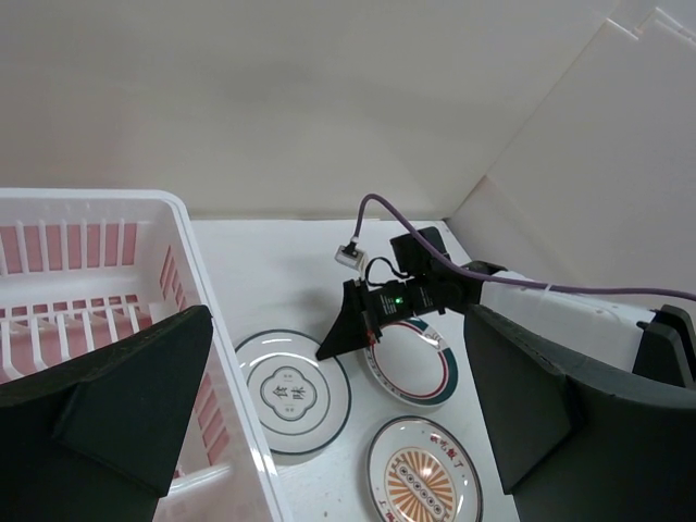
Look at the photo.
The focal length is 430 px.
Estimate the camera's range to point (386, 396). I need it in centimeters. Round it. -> 65 cm.
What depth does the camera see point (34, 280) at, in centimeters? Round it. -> 51 cm.
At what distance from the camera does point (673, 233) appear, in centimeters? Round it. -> 71 cm.
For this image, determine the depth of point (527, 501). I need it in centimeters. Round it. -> 10 cm.
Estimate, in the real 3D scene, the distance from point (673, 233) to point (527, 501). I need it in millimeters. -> 805 mm.
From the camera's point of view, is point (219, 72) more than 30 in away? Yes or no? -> No.
